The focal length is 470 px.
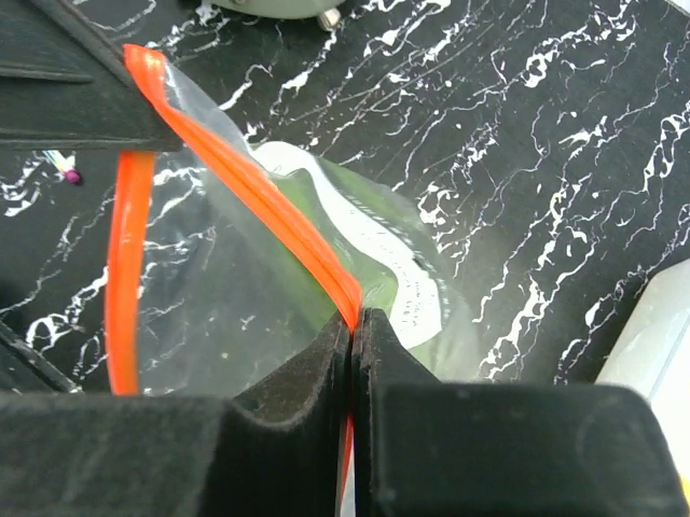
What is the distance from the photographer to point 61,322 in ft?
1.390

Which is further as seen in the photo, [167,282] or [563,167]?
[563,167]

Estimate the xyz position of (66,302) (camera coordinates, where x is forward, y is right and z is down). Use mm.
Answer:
(428, -244, 39)

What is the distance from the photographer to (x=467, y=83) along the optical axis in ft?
1.568

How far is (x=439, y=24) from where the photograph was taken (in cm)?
49.3

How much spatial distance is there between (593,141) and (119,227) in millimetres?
455

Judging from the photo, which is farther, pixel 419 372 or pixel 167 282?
pixel 167 282

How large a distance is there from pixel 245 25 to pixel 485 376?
42.3 centimetres

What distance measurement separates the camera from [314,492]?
72mm

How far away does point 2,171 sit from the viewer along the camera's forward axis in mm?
453

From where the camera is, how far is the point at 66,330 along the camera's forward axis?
0.423m

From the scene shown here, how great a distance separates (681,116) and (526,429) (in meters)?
0.587

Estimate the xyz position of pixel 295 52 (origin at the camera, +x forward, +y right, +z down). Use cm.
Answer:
(48.4, -4.9, -21.1)

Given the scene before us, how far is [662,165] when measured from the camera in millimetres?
460

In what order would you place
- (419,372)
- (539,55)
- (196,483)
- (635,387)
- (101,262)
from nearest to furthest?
(196,483)
(419,372)
(635,387)
(101,262)
(539,55)

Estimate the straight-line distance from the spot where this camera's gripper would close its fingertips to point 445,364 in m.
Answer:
0.281

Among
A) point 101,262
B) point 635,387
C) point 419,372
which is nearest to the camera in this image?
point 419,372

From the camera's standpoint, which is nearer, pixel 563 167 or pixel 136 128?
pixel 136 128

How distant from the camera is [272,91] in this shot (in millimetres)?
474

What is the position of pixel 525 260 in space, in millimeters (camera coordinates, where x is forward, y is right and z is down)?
(437, 174, 2)

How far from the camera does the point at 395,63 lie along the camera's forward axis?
0.482 m

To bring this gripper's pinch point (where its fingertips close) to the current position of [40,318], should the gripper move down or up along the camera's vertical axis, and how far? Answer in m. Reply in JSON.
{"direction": "down", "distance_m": 0.034}

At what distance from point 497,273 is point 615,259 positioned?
4.75 inches

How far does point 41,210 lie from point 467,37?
452 mm

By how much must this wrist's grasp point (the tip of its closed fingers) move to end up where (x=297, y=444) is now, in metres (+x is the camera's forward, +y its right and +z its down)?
(-0.094, -0.009, 0.003)

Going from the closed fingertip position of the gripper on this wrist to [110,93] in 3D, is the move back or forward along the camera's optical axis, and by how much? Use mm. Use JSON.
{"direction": "forward", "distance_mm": 20}

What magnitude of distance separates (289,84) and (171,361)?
0.285 m
